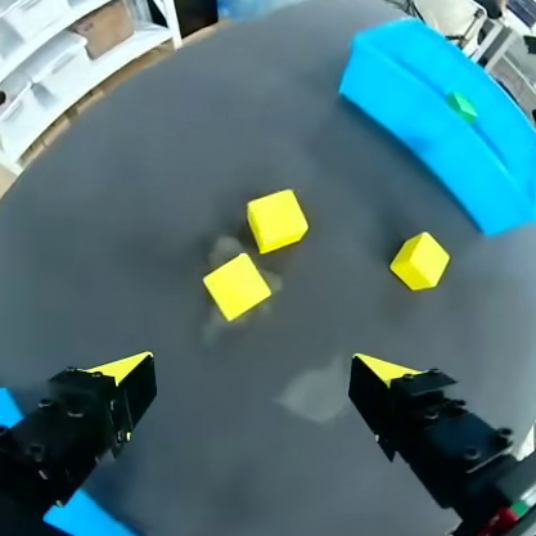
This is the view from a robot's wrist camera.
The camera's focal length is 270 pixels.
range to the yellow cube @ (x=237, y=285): 16 centimeters
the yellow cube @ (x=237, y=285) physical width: 3 centimeters
